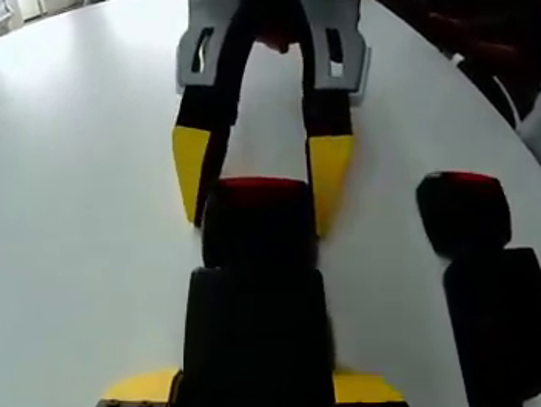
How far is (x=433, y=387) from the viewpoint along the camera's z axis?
4.60 inches

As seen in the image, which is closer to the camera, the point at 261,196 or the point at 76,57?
the point at 261,196

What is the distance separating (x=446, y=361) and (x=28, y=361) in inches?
7.88

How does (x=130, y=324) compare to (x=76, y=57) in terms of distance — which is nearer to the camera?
(x=130, y=324)

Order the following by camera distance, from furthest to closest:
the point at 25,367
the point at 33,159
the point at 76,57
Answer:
the point at 76,57 → the point at 33,159 → the point at 25,367

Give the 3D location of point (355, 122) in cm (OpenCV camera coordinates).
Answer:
(6.3, -6.0, 23.1)

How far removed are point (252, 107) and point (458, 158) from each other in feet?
0.527

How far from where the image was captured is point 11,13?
262.1cm

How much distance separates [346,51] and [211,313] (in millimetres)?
131

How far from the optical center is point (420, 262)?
0.520ft

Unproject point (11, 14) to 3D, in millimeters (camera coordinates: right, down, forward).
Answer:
(-3204, -2480, 2633)

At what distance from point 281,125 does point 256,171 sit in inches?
1.95

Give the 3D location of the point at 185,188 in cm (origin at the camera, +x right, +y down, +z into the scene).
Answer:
(-4.2, -0.7, 15.8)

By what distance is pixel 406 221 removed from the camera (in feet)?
0.576

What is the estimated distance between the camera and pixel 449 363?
12.4cm

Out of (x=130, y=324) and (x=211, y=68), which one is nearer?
(x=130, y=324)

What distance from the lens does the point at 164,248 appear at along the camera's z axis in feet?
0.517

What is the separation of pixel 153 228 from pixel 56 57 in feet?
1.081

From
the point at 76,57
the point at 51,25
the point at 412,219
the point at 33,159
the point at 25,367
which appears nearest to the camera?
the point at 25,367

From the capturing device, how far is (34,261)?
147 mm

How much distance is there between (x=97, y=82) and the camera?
0.878 feet

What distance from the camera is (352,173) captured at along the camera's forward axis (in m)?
0.197

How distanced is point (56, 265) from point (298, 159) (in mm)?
156
